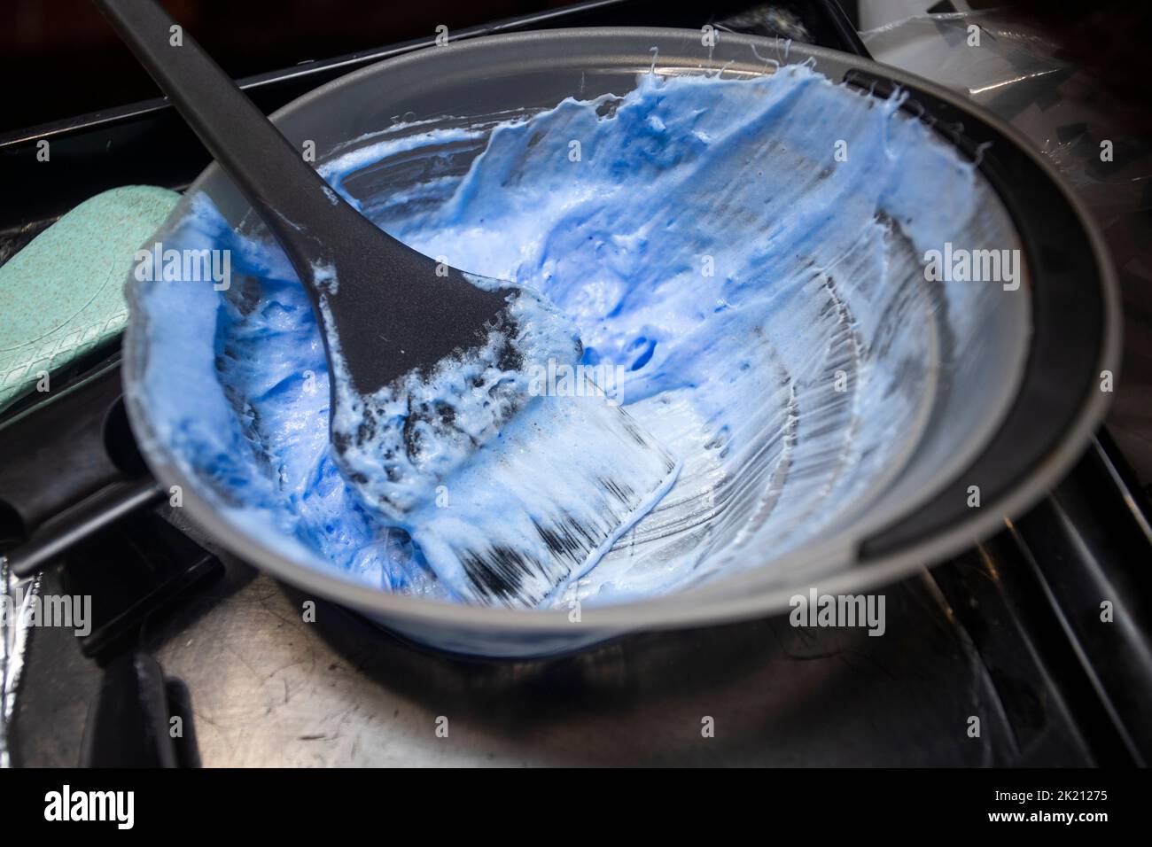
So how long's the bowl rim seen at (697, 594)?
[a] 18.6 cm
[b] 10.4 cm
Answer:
[a]
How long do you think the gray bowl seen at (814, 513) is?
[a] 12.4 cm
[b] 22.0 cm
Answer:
[b]
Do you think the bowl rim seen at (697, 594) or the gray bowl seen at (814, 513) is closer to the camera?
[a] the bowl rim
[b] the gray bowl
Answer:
[a]
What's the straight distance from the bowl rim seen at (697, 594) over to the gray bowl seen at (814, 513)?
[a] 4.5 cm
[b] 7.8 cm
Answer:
[a]
